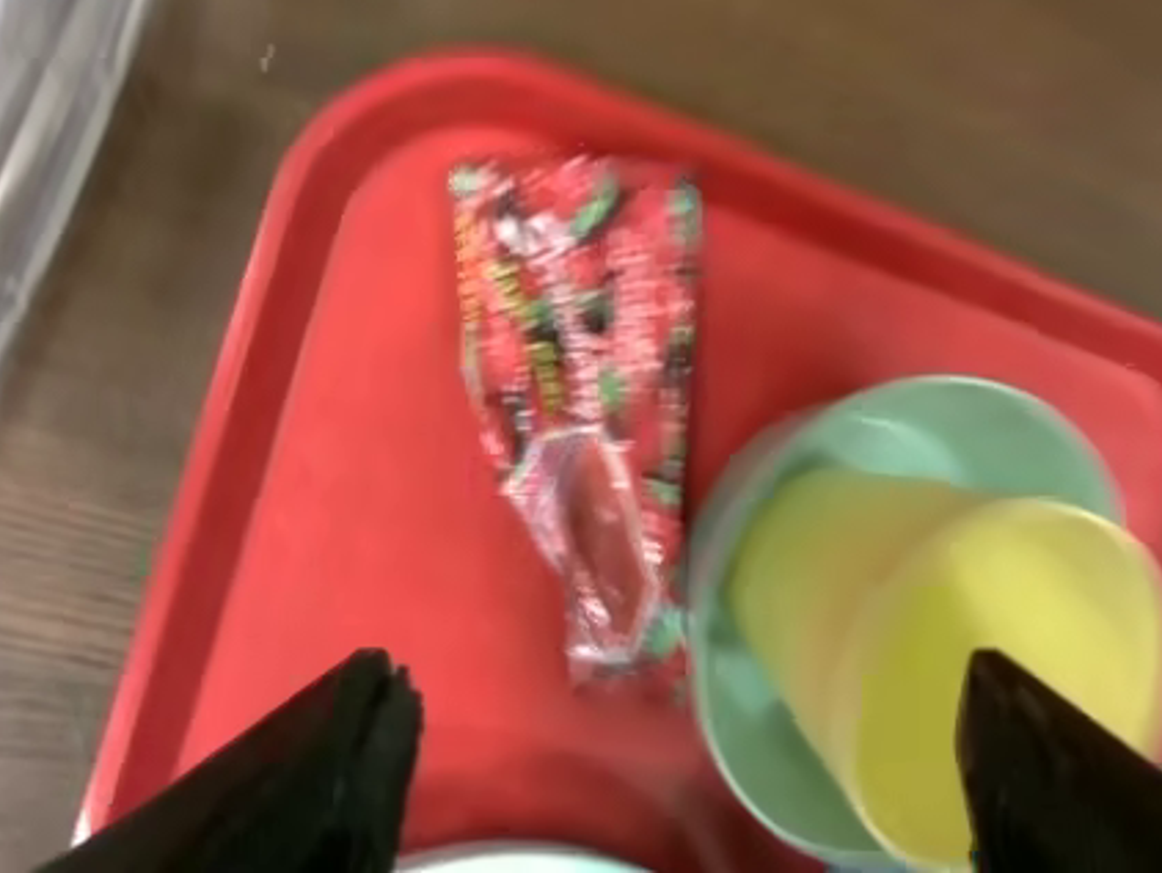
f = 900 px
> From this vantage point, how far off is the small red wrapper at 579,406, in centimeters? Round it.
22cm
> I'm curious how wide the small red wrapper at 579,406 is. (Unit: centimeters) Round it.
5cm
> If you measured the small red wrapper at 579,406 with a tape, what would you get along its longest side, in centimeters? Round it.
13cm
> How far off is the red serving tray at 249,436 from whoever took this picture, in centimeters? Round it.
20cm
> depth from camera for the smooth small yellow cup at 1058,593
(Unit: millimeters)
181mm
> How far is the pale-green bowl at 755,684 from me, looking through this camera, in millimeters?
213mm
